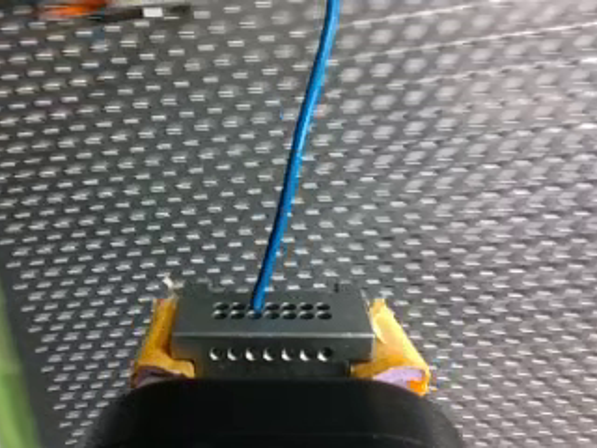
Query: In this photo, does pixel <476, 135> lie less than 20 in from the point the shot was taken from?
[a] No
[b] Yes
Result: [b] Yes
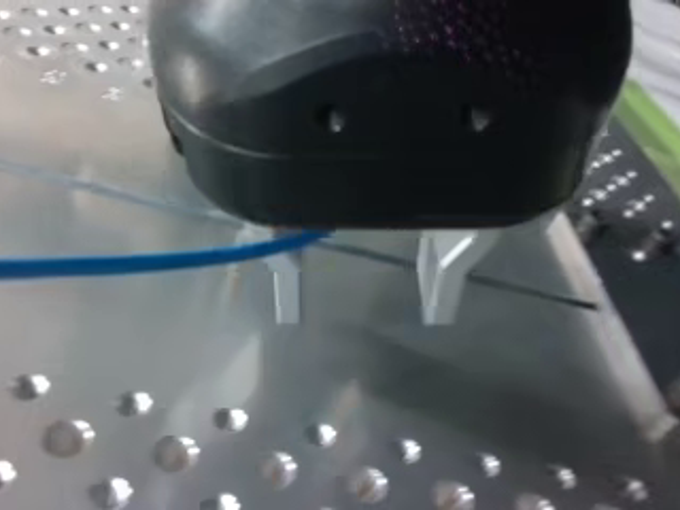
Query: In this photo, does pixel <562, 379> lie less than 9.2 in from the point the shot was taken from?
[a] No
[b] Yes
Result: [b] Yes
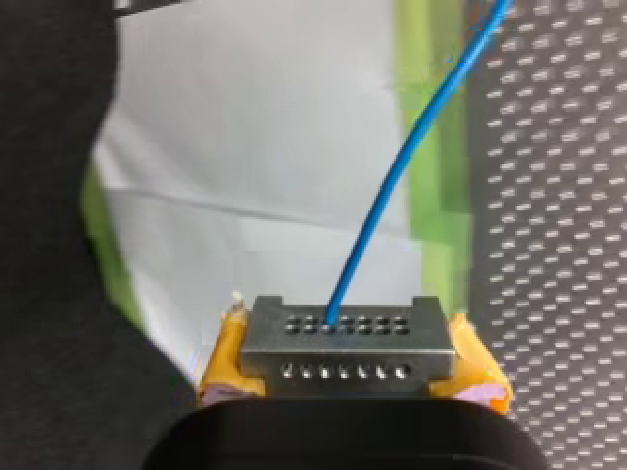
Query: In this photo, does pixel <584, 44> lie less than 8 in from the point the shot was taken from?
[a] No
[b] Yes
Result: [a] No
